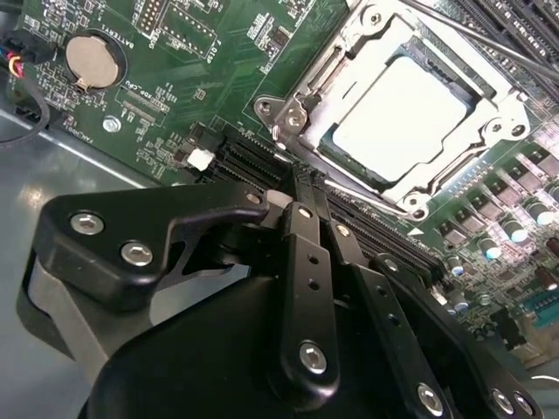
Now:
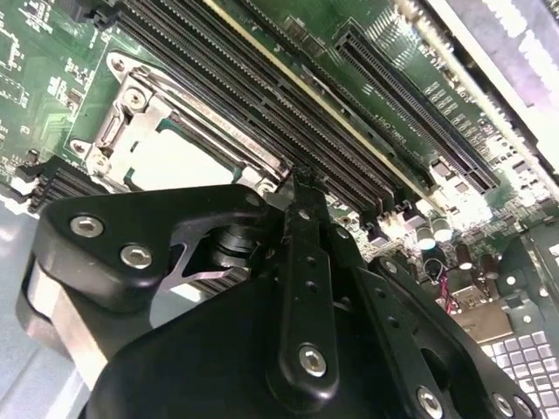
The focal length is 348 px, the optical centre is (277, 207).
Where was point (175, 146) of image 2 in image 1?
[407, 80]
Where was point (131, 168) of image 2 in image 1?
[334, 124]
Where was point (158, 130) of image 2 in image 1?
[389, 62]
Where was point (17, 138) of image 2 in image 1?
[186, 107]
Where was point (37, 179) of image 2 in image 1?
[210, 153]
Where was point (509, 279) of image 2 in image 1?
out of view
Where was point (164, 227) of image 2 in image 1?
on the gripper
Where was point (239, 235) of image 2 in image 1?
moved
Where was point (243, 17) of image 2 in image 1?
out of view
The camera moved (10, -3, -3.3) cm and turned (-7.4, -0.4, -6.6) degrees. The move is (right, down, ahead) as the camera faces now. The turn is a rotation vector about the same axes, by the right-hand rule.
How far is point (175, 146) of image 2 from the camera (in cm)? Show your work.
Same point in image 1: (407, 80)
Lens distortion: small
Without the rotation = (407, 80) rotated by (7.4, 0.4, 6.6) degrees = (434, 43)
Shift in x = 434 − 175 = 259 px
Pixels from centre = 434 − 277 = 157 px
Depth = (focal length × move right − pixels from centre × move ahead) / shift = (348 × 10 − 157 × (-3.3)) / 259 = (3480 − (-518.1)) / 259 = 3998.1 / 259 = 15.4 cm
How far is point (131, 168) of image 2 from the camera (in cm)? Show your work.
Same point in image 1: (334, 124)
Lens distortion: small
Without the rotation = (334, 124) rotated by (7.4, 0.4, 6.6) degrees = (351, 82)
Shift in x = 351 − 131 = 220 px
Pixels from centre = 351 − 277 = 74 px
Depth = (focal length × move right − pixels from centre × move ahead) / shift = (348 × 10 − 74 × (-3.3)) / 220 = (3480 − (-244.2)) / 220 = 3724.2 / 220 = 16.9 cm
